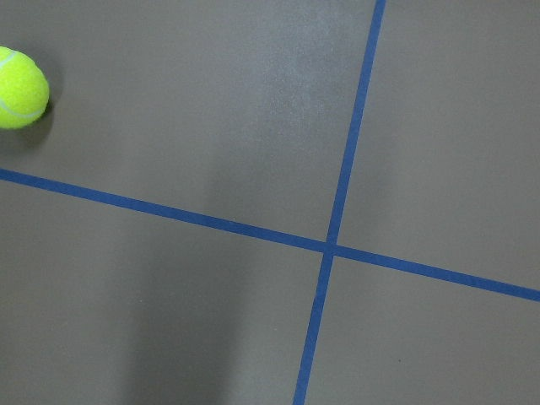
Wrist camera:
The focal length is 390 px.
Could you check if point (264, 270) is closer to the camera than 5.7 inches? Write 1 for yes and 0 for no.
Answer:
0
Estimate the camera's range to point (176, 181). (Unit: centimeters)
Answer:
36.9 centimeters.
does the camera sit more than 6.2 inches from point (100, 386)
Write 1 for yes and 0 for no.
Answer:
1
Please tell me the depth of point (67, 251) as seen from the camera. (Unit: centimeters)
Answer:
35.6 centimeters.
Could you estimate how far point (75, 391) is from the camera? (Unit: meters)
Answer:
0.340 meters.
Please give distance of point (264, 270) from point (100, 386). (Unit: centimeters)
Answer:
17.5 centimeters.
